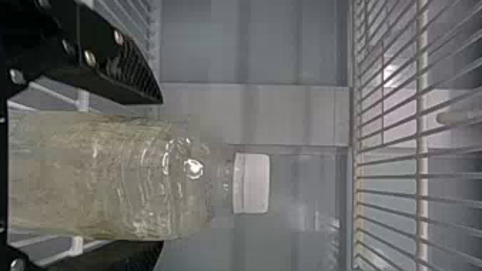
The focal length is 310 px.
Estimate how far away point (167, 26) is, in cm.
43.9
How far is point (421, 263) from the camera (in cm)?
24.8
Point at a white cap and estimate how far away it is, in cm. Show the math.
Position in the image: (253, 164)
Edges: (250, 154), (250, 213)
Apparent size = 213 - 154 = 59 px
Actual size: about 2.9 cm
Distance = focal length * actual size / apparent size = 310 * 2.9 / 59 = 15.2 cm
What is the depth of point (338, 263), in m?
0.431
